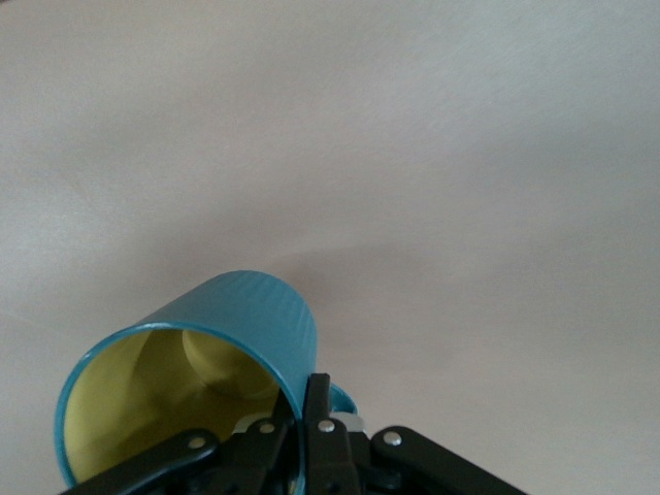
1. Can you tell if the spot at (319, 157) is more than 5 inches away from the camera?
Yes.
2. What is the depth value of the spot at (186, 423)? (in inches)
7.4
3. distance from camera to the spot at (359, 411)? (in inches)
11.3
